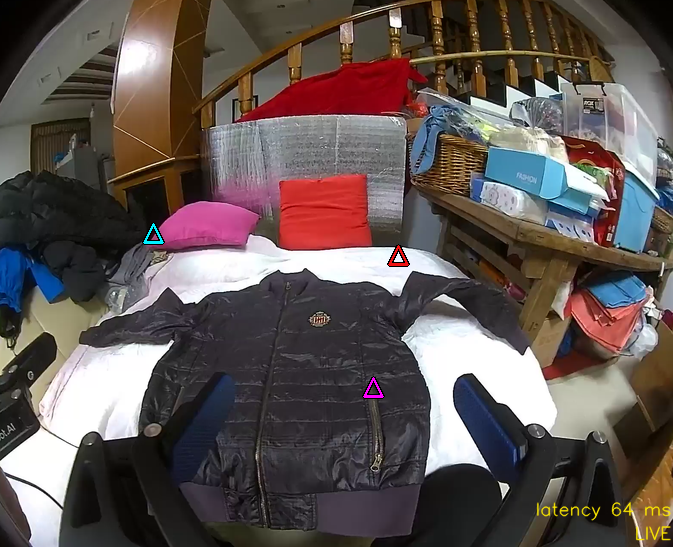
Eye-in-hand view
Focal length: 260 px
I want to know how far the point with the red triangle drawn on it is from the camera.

39 inches

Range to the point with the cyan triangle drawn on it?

39 inches

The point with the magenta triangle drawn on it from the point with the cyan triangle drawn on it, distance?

44 inches

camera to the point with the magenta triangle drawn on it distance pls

16 inches

